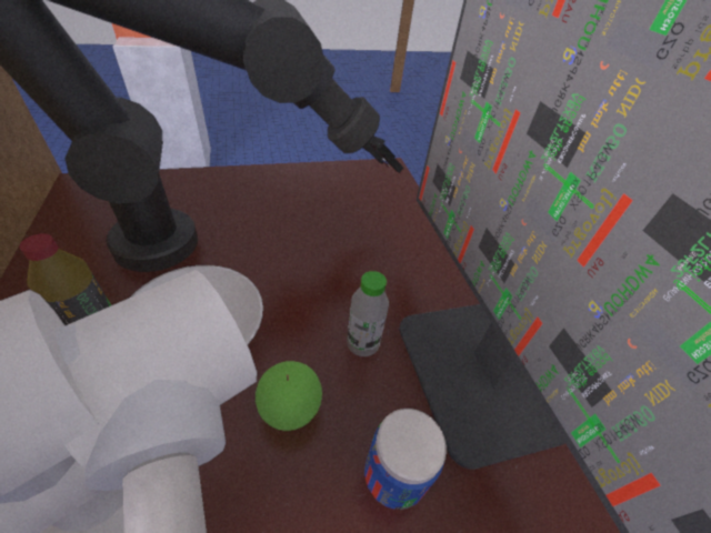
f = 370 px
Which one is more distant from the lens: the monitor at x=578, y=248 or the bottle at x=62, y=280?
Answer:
That's the bottle.
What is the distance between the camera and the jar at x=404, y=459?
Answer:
Roughly 340 mm from the viewpoint.
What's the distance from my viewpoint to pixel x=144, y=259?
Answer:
That's 577 mm.
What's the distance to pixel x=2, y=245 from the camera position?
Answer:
Close to 580 mm.
